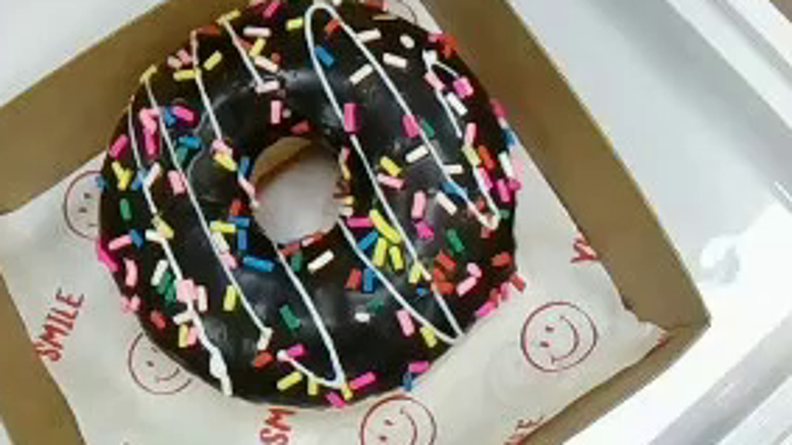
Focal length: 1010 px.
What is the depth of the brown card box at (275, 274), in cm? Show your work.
True size: about 14.8 cm
Edges: (10, 431), (574, 99)
Size in pixels = sqrt((574 - 10)^2 + (431 - 99)^2) = 654 px
Distance = focal length * true size / size in pixels = 1010 * 14.8 / 654 = 22.9 cm
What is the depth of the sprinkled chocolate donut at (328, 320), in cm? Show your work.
True size: about 9.0 cm
Edges: (102, 198), (513, 198)
Size in pixels = 513 - 102 = 411 px
Distance = focal length * true size / size in pixels = 1010 * 9.0 / 411 = 22.1 cm
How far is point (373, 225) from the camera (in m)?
0.209
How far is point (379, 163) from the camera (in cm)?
21.1
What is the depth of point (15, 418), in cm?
22.5
